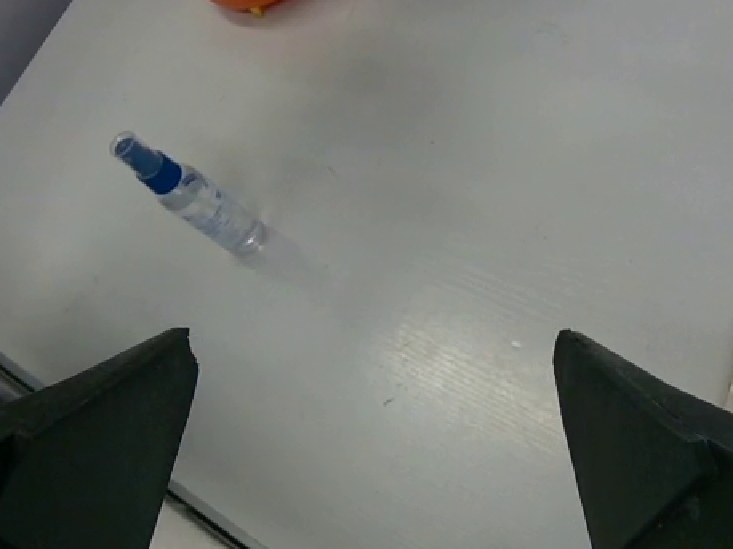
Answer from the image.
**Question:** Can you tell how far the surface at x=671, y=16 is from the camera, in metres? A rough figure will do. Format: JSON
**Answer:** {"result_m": 0.39}

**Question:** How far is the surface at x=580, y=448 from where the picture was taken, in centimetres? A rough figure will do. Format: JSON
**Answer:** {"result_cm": 13}

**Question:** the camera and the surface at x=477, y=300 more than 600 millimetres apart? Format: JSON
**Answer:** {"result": false}

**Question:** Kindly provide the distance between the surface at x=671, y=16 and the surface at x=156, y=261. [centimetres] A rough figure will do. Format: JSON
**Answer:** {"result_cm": 41}

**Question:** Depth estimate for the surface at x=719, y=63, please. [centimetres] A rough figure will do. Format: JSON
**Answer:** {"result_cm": 37}

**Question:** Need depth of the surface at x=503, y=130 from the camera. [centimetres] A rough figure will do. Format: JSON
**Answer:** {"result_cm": 41}

